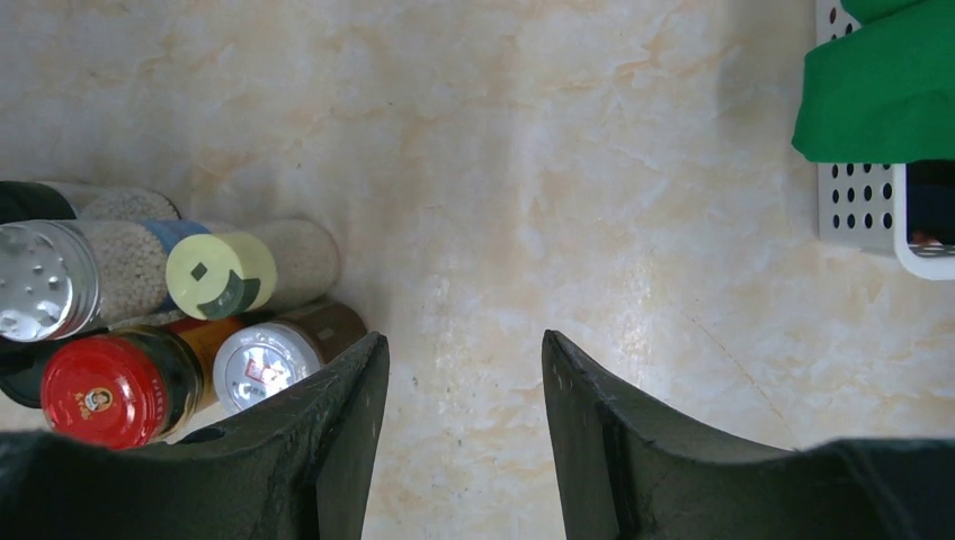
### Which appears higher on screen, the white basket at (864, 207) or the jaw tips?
The white basket at (864, 207) is higher in the picture.

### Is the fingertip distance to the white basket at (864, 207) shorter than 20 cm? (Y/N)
N

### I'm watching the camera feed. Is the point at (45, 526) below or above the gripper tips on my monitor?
In the photo, the point at (45, 526) is below the gripper tips.

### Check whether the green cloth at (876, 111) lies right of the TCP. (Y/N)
Y

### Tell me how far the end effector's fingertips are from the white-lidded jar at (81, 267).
Estimated at 20.1 cm.

